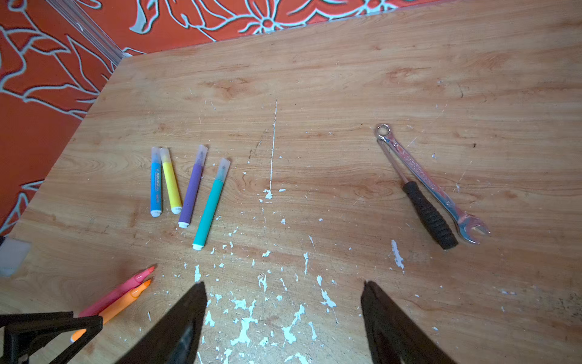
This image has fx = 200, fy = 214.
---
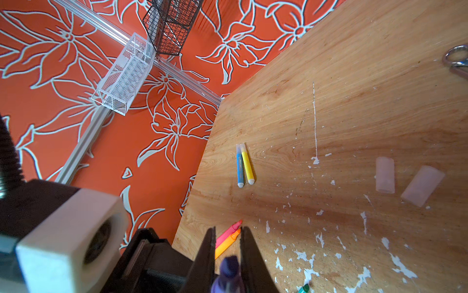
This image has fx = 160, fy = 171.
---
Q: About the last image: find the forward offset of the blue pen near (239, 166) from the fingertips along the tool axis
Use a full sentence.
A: The axial distance from the jaws to the blue pen near (239, 166) is 12.0 inches.
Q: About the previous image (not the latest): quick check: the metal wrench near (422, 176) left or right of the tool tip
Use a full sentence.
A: To line up with the metal wrench near (422, 176), the gripper must shift right.
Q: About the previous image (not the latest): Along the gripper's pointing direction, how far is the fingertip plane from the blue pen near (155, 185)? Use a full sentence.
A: Projected onto the approach axis, the distance from the fingertips to the blue pen near (155, 185) comes to 9.8 inches.
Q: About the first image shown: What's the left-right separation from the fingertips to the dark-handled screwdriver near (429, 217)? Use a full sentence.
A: The horizontal offset in the image from the tool tip to the dark-handled screwdriver near (429, 217) is 6.2 inches right.
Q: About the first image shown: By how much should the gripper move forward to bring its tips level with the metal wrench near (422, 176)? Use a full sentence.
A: Only counting the approach direction, the metal wrench near (422, 176) is forward of the fingertip plane by 6.2 inches.
